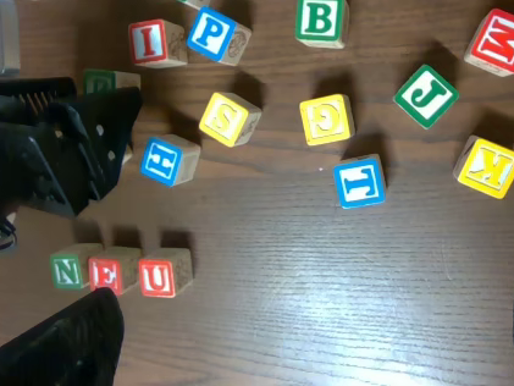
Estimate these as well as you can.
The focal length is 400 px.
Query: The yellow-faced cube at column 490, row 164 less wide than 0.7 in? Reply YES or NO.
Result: NO.
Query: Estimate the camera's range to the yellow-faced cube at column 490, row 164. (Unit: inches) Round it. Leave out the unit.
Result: 10
